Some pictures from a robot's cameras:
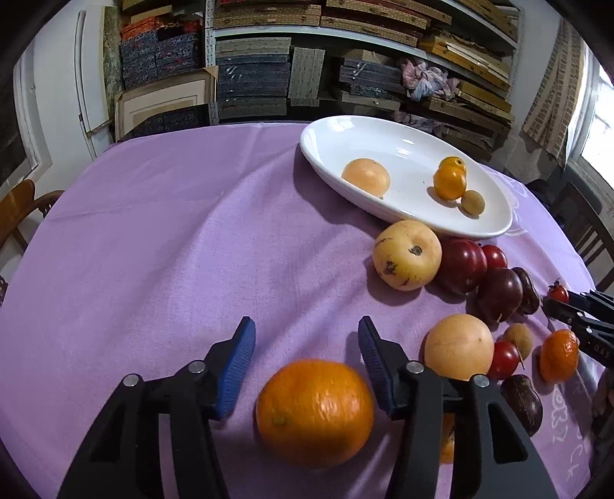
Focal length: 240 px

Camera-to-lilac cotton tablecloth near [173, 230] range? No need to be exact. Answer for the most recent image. About 175 mm from the camera.
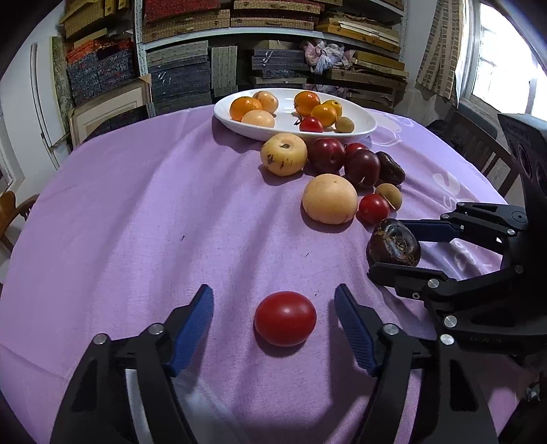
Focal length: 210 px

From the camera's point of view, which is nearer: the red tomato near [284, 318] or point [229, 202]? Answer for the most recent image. The red tomato near [284, 318] is nearer the lens.
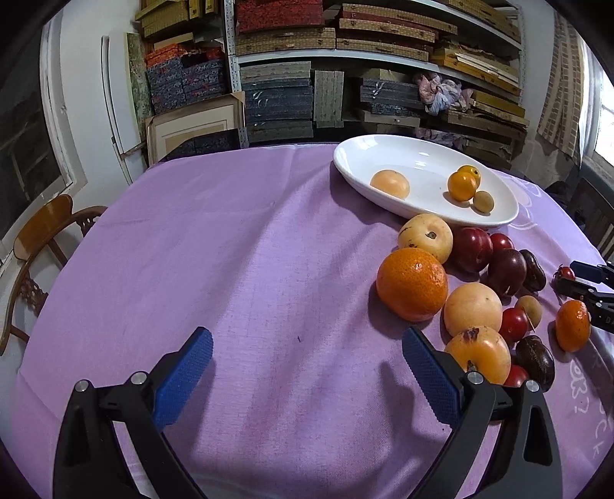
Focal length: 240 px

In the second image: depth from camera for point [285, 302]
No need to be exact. Looks like 102 mm.
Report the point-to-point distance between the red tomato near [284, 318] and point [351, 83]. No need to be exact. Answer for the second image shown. roughly 1624 mm
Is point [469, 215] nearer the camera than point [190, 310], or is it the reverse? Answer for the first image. Point [190, 310] is nearer the lens.
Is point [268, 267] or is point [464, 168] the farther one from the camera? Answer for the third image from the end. Point [464, 168] sits farther back.
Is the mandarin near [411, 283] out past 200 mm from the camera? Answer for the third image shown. No
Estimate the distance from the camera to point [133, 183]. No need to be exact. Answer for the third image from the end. The depth is 222 mm.
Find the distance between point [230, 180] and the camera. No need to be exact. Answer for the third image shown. About 321 mm.
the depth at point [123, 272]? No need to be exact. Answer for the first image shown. That's 143 mm.
